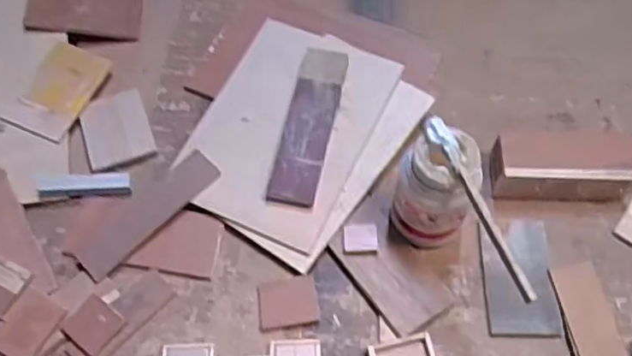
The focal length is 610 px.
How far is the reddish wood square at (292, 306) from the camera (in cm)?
63.1
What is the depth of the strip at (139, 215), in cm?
66.6
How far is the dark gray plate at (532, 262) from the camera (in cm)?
64.8
